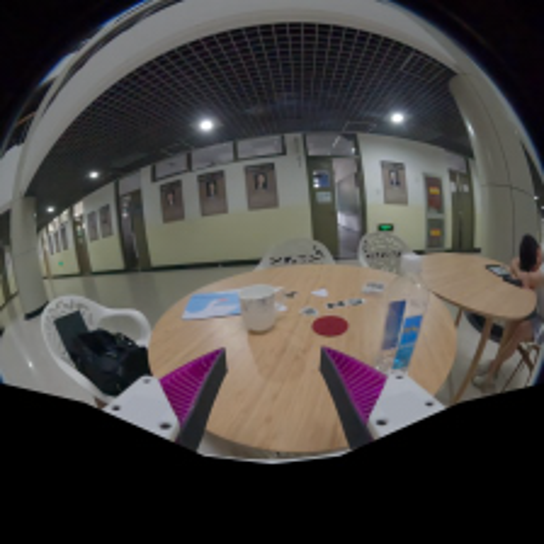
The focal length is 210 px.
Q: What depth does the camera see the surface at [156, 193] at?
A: 3.68 metres.
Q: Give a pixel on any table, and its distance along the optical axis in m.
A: [268, 377], 0.34 metres
